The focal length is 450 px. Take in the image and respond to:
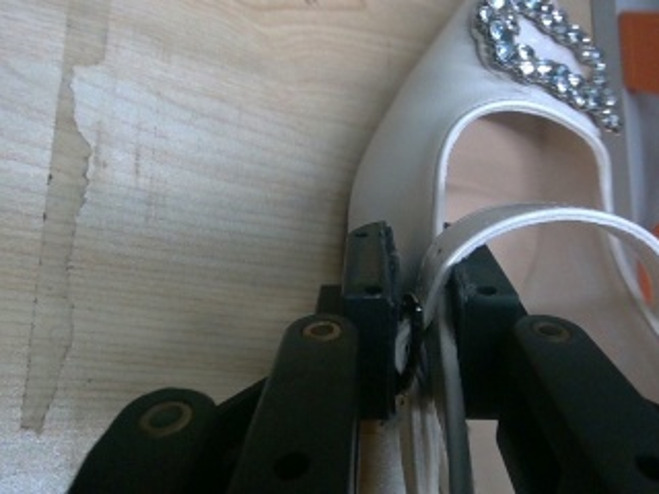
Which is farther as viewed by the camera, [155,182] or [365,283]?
[155,182]

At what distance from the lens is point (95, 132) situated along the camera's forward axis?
12.7 cm

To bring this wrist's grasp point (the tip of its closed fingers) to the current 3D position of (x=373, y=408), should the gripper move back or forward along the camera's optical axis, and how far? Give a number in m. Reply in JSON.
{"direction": "back", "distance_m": 0.032}

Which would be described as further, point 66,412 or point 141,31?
point 141,31

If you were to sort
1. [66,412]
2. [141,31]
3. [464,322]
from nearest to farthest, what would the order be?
[464,322] → [66,412] → [141,31]

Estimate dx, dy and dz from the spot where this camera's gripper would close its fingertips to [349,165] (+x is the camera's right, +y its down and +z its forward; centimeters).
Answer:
(-1.3, -3.5, 3.9)

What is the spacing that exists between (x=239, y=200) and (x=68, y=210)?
0.04 m

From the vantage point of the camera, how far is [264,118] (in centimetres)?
14.4

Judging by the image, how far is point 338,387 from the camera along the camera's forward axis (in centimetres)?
6.1

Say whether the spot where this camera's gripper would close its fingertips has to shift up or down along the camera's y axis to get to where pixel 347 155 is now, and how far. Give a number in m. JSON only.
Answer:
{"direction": "up", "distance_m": 0.039}

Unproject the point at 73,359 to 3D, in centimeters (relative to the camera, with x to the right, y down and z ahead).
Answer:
(-6.4, 2.8, 11.8)

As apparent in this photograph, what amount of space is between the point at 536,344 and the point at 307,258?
8.6 centimetres

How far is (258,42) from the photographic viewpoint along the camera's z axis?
5.81 inches

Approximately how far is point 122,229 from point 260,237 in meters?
0.04

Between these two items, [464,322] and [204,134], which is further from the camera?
[204,134]

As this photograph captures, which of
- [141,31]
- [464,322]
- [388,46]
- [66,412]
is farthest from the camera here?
[388,46]

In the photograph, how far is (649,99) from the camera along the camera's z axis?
0.19 metres

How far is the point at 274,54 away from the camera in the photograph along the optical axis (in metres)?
0.15

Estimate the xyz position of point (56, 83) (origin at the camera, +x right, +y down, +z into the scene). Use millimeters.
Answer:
(-73, -44, 126)

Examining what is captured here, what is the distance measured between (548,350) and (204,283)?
0.10m

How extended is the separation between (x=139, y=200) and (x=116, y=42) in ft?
0.15

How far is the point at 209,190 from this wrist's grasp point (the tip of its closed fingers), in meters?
0.06

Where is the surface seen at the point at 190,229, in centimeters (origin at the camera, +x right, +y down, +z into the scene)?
(-3.9, -0.5, 13.2)

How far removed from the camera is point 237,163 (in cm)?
13.9

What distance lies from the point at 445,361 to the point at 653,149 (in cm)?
17.8

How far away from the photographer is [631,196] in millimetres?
180

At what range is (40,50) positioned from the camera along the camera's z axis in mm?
126
